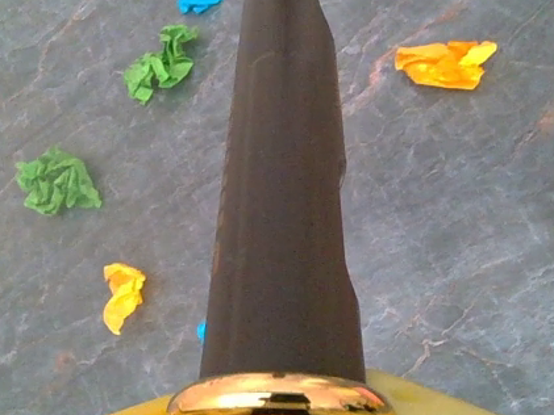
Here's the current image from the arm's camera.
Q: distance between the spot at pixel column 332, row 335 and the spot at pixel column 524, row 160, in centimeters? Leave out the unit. 28.0
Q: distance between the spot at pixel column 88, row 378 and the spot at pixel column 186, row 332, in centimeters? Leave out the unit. 8.9
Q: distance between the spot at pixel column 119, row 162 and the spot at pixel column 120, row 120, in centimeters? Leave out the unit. 3.8
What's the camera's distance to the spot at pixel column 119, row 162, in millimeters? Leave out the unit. 424
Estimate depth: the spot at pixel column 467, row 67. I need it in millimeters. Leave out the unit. 316
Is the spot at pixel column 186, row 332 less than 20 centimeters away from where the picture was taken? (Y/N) N
